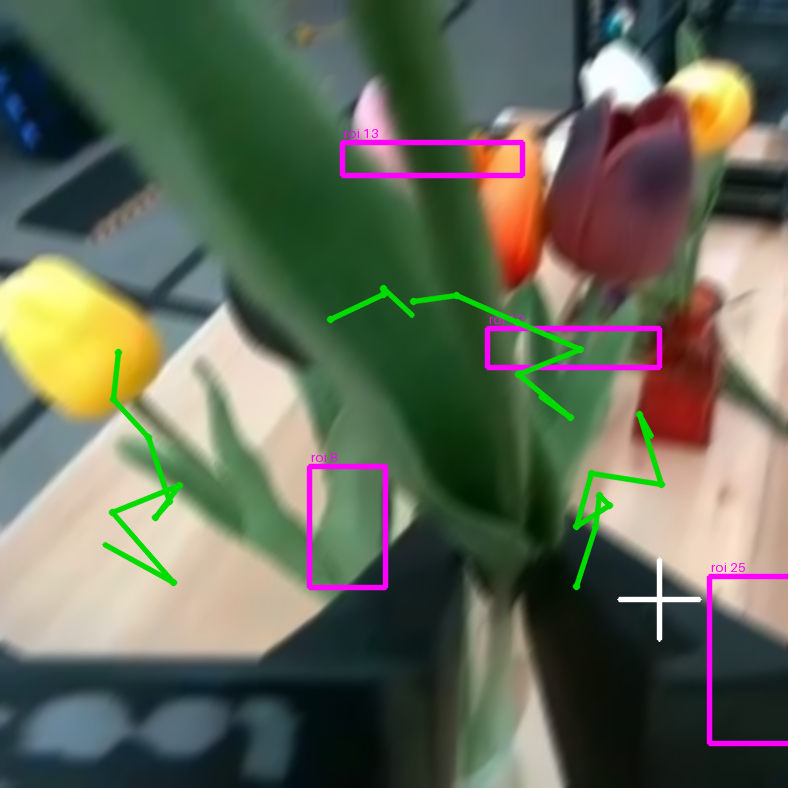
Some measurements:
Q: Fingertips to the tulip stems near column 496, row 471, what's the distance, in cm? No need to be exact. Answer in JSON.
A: {"answer_cm": 2}
